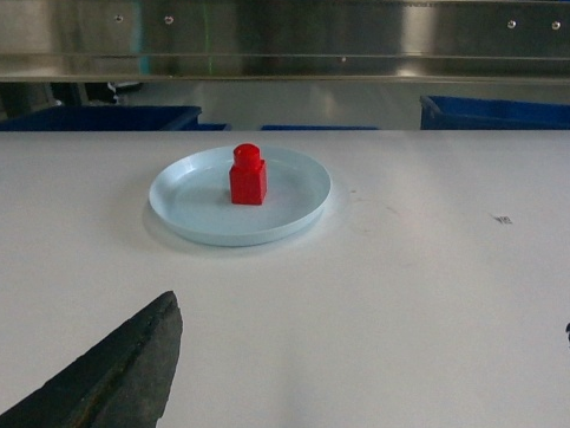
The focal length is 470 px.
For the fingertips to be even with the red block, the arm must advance 332 mm.
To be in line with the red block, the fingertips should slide 96 mm to the left.
